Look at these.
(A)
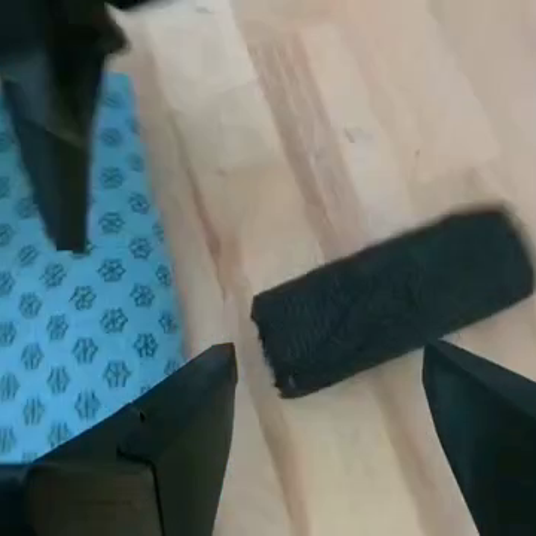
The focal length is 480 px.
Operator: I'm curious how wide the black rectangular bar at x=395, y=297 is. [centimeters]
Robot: 4.5
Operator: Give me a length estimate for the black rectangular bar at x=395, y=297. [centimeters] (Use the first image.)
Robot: 11.5
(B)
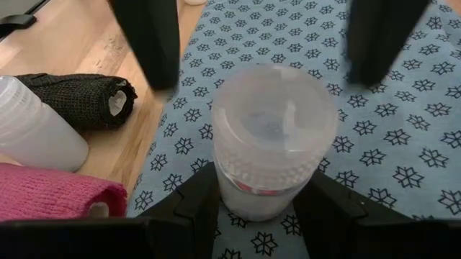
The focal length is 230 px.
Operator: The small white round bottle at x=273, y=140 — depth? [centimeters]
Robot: 6.4
